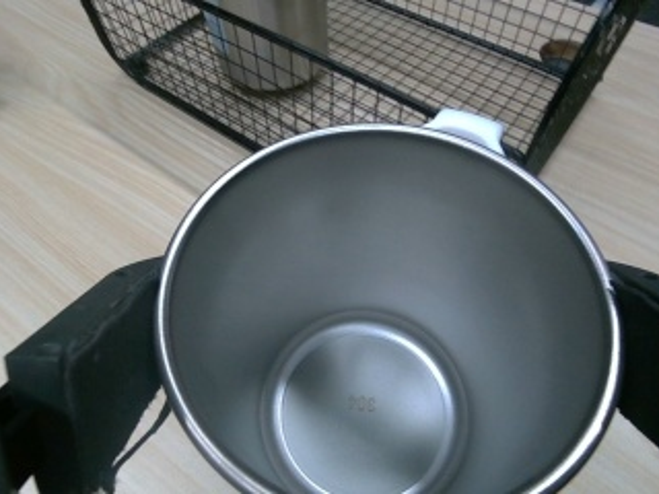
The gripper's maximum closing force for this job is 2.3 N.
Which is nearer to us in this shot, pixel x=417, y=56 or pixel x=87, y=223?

Pixel x=87, y=223

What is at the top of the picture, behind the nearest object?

A black wire basket.

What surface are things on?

They are on a light wood-grain surface.

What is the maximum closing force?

The maximum closing force is 2.3 N.

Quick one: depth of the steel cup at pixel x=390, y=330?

128 millimeters

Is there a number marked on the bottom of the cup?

Yes, there is a number marked on the inside bottom of the cup.

